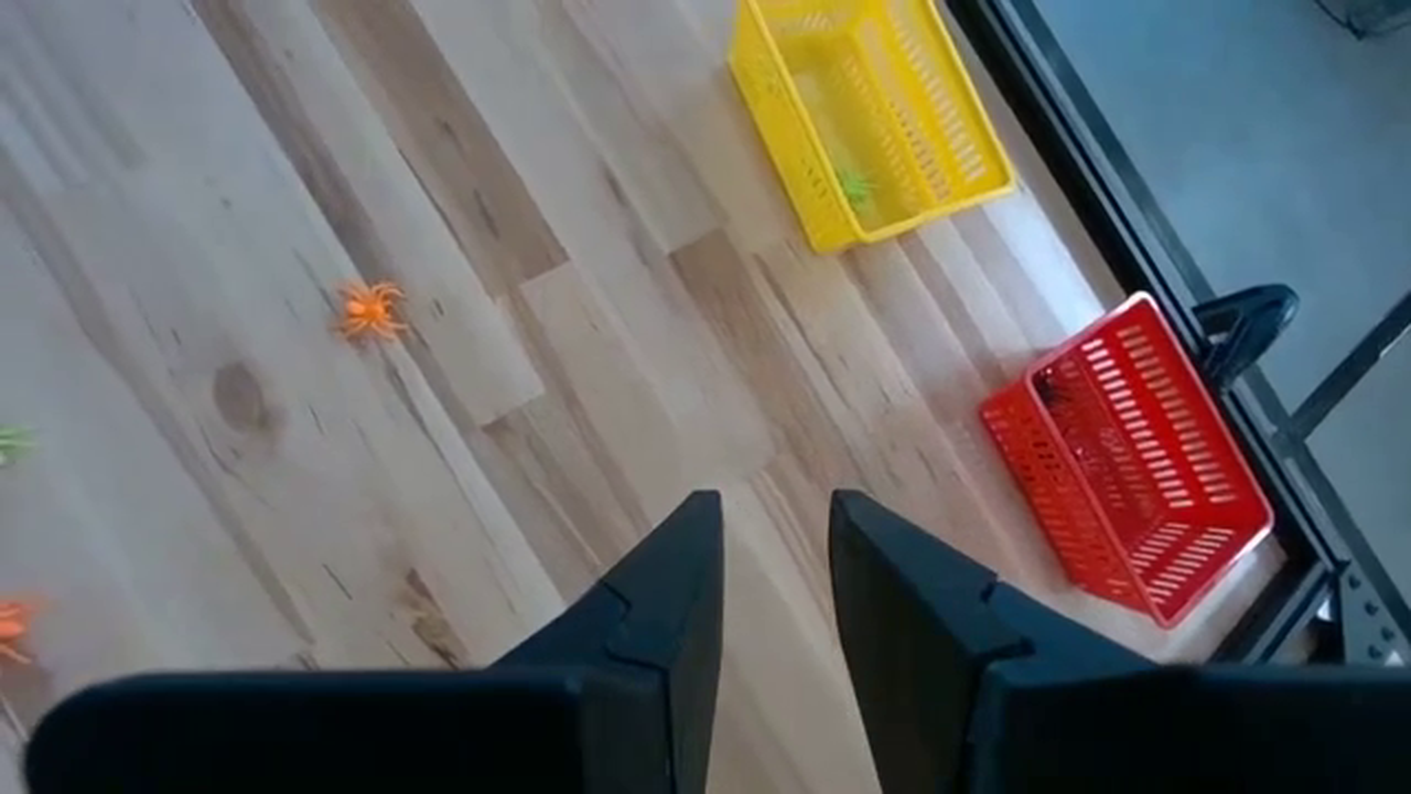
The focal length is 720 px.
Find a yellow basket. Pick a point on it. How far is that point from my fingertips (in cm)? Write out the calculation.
Where the fingertips would meet: pixel (789, 519), depth ~ 10.9 cm
Yellow basket: pixel (845, 65), depth ~ 43.4 cm
Forward = object depth - fingertip depth = 43.4 - 10.9 = 32.5 cm
Right of the fingertips ~ 6.6 cm
Down from the fingertips ~ -22.1 cm
Straight-line distance = sqrt(forward**2 + right**2 + down**2) = sqrt(32.5**2 + 6.6**2 + (-22.1)**2) = 39.9 cm
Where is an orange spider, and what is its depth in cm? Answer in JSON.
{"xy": [369, 301], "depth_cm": 31.4}
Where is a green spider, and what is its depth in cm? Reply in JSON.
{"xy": [16, 442], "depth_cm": 26.4}
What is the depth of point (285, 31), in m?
0.33
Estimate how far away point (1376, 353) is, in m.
1.97
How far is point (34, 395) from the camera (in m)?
0.27
